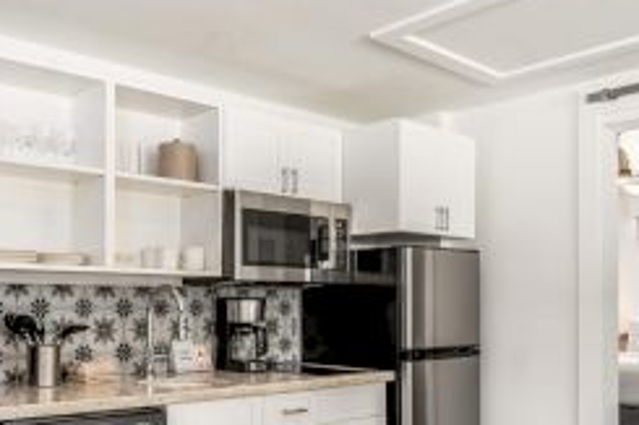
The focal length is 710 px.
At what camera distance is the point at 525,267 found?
400 cm

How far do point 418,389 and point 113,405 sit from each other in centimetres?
171

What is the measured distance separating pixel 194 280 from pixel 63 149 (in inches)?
35.3

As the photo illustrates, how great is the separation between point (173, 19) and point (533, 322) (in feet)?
7.91

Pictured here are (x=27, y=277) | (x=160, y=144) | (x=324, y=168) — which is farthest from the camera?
(x=324, y=168)

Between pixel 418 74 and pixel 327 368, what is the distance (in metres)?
1.54

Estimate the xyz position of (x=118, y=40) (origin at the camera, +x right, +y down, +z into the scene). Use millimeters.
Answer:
(-885, -733, 3107)

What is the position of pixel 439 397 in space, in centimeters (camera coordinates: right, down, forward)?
(59, 95, 360)

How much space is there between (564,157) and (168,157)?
2059mm

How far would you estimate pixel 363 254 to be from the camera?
3.73m

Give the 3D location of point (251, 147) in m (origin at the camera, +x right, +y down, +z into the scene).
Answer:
(-0.34, -0.30, 3.44)

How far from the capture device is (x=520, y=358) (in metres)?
3.94

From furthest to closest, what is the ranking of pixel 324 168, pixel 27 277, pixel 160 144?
1. pixel 324 168
2. pixel 160 144
3. pixel 27 277

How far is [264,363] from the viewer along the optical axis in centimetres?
349

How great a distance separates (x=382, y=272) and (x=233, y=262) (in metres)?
0.83

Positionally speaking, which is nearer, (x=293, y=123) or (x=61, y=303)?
(x=61, y=303)

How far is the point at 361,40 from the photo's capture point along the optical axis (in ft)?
10.6

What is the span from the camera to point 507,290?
4.04 metres

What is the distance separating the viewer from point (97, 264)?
274cm

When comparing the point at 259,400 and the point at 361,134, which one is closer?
the point at 259,400

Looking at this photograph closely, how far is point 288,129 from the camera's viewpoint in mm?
3654

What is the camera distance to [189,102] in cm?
324

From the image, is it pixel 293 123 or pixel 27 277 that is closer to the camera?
pixel 27 277
